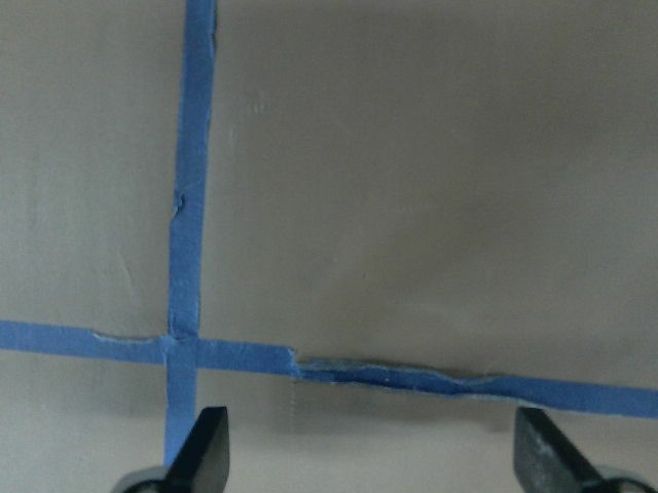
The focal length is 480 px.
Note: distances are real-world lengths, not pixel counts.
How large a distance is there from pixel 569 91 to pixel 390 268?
7.8cm

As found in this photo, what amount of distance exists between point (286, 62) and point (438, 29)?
0.048 metres

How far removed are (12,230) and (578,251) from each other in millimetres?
184

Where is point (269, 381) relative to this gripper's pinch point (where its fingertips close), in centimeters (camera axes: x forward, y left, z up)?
(0.0, 3.3, 1.3)

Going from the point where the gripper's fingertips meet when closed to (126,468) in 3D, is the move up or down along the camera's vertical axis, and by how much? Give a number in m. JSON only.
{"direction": "down", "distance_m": 0.019}

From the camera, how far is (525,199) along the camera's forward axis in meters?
0.152

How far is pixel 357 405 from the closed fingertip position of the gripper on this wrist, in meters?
0.006

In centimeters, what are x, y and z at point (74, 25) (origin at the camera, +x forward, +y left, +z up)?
(14.8, 8.0, 7.0)

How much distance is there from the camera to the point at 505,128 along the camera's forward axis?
0.150 metres

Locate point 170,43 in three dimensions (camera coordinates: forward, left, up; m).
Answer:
(0.149, 0.050, 0.064)

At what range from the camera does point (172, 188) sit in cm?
15.4

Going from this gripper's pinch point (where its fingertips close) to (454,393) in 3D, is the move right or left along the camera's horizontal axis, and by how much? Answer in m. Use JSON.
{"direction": "right", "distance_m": 0.029}

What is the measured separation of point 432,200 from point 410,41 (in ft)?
0.163

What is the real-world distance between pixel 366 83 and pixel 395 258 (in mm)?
56

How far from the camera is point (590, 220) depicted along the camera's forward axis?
153 mm

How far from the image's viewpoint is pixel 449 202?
6.02 inches

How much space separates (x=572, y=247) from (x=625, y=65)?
5.8 centimetres

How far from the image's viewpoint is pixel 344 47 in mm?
148

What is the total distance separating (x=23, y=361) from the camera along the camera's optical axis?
16.1 cm

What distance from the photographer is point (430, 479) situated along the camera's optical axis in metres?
0.163

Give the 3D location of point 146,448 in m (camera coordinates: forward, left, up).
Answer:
(0.164, 0.064, -0.069)

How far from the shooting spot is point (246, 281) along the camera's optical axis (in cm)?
15.7
